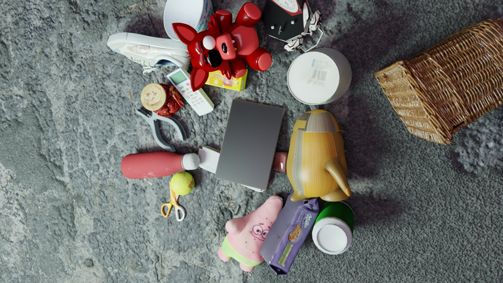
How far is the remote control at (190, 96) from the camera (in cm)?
93.1
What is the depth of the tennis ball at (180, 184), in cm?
100.5
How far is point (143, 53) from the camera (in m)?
0.90
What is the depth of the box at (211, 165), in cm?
96.7
